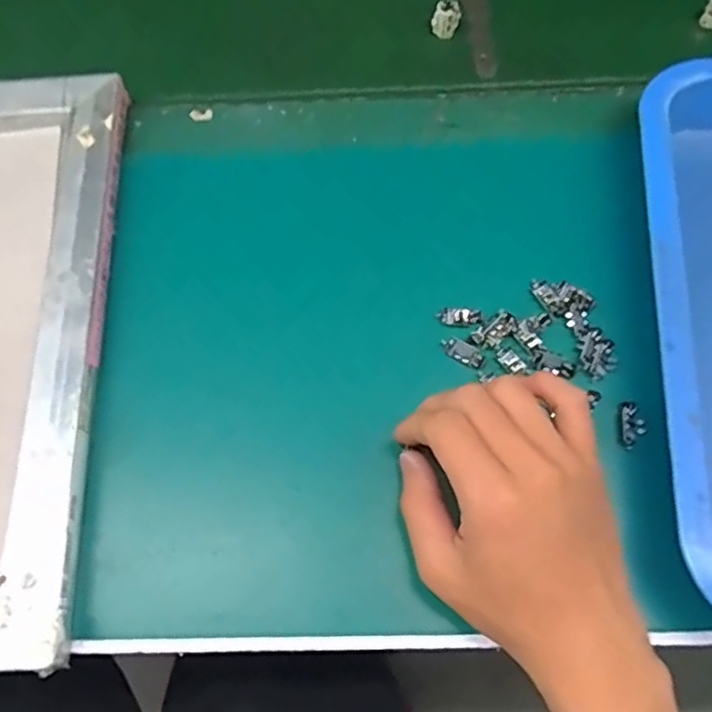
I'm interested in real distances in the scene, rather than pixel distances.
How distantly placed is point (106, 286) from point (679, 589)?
0.360m

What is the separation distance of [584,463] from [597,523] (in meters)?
0.027

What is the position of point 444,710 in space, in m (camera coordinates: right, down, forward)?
(0.129, 0.517, 0.955)

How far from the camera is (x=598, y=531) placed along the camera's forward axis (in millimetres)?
290

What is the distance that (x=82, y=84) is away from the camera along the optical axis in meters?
0.445

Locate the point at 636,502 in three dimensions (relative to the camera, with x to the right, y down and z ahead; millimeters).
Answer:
(150, 78, 352)

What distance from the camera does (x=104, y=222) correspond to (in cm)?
40.3

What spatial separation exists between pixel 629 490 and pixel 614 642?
0.097 meters

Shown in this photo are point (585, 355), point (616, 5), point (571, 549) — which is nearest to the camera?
point (571, 549)

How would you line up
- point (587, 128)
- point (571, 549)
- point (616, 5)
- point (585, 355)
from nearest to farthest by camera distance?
point (571, 549) → point (585, 355) → point (587, 128) → point (616, 5)

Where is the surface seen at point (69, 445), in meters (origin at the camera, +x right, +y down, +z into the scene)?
(-0.153, 0.048, 0.348)

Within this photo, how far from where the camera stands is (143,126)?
457 millimetres

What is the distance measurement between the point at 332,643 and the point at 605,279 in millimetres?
254

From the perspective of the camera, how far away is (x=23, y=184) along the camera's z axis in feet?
1.435

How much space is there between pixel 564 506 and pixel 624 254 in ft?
0.597

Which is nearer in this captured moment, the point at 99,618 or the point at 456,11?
the point at 99,618

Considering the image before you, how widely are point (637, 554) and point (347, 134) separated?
1.030ft

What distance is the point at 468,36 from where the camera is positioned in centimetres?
49.0

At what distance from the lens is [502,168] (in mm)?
429

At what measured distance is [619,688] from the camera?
0.900ft

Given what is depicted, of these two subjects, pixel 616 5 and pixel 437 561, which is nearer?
pixel 437 561

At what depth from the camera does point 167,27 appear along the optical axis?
0.522 metres

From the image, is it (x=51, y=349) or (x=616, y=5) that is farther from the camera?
(x=616, y=5)
